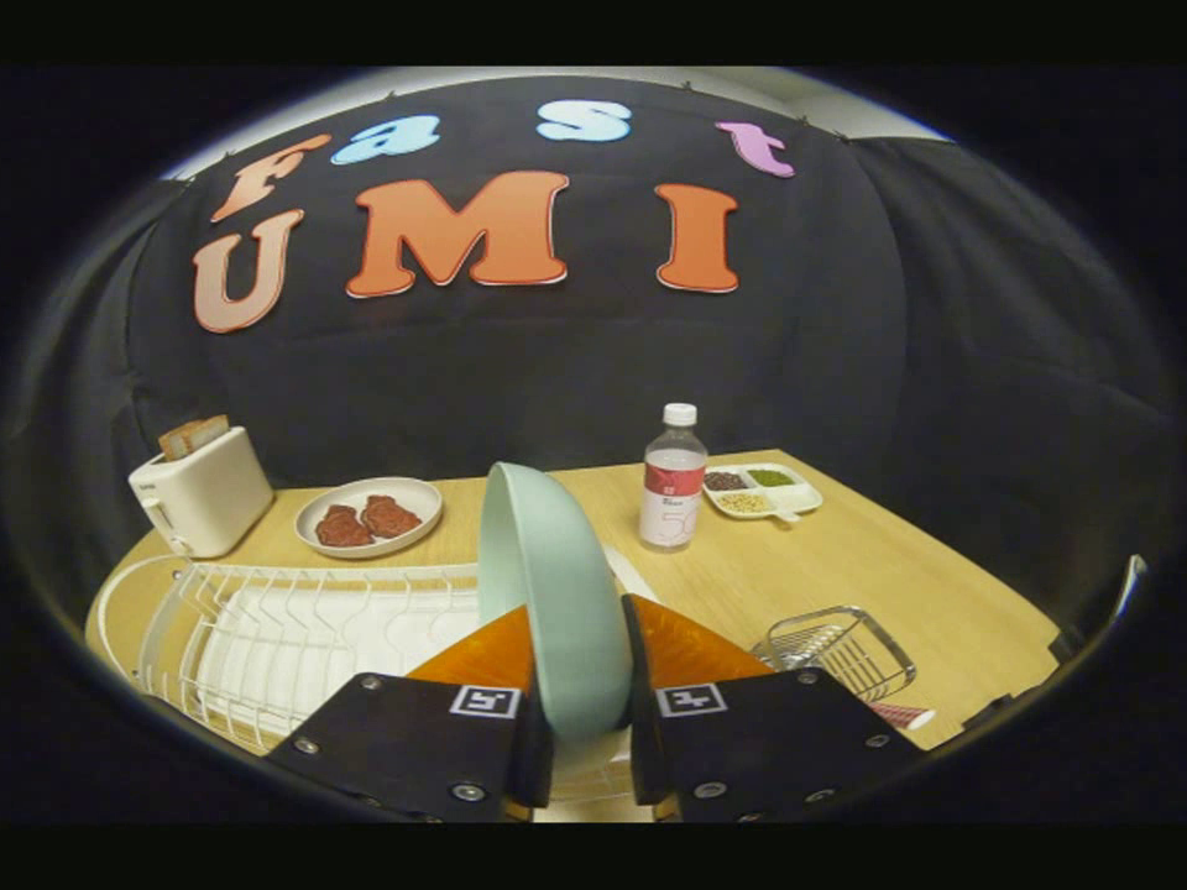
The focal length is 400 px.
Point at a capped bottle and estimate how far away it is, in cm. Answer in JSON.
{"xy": [673, 480], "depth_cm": 38.1}
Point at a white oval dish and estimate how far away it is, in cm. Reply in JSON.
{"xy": [370, 514], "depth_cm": 44.1}
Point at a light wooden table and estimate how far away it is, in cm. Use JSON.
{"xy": [887, 581], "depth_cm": 31.1}
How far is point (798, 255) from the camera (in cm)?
57.7
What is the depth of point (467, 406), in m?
0.62
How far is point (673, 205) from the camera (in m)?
0.52
